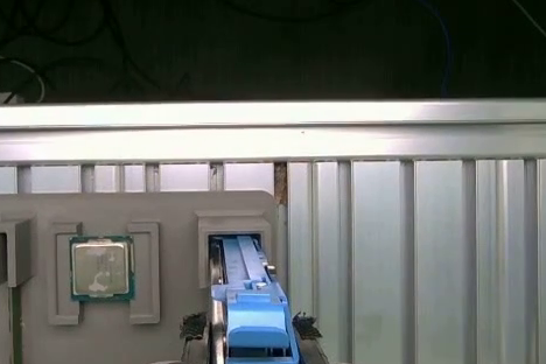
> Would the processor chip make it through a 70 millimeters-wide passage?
Yes.
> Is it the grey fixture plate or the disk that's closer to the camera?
The disk sits closer.
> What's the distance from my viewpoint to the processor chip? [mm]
The camera is 266 millimeters from the processor chip.
